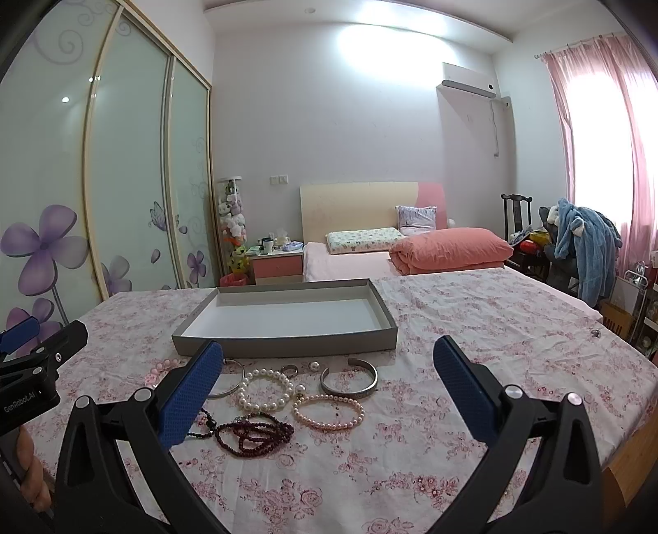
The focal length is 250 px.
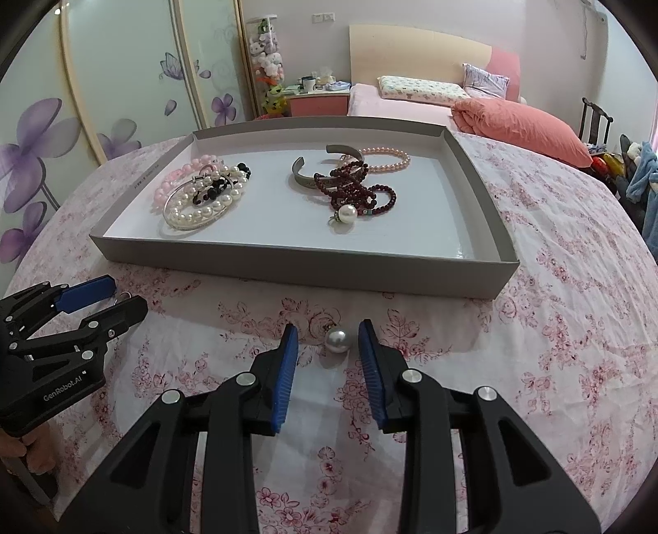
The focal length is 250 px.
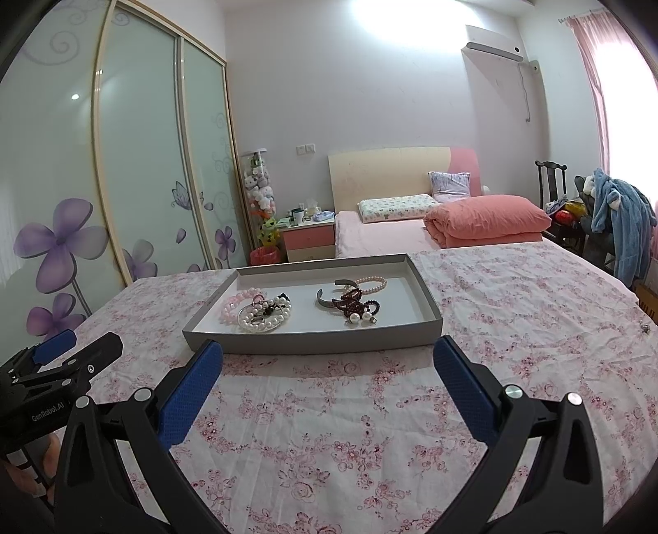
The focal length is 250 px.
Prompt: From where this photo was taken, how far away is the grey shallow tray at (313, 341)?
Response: 27.2 centimetres.

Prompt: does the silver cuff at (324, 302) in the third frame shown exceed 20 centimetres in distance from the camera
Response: Yep.

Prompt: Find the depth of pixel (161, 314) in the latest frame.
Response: 41.2 centimetres.

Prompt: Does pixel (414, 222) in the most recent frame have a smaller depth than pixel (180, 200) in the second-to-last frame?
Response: Nope.

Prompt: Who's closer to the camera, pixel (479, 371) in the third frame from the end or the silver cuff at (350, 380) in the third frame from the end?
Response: Pixel (479, 371) in the third frame from the end.

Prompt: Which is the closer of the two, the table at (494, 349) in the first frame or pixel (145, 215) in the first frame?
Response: The table at (494, 349) in the first frame.

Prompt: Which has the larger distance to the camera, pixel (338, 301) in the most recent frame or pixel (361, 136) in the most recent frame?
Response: Pixel (361, 136) in the most recent frame.

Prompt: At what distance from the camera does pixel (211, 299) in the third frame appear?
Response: 37.9 centimetres.

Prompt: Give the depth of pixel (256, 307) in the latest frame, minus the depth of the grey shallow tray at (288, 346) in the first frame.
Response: 5.9 centimetres.

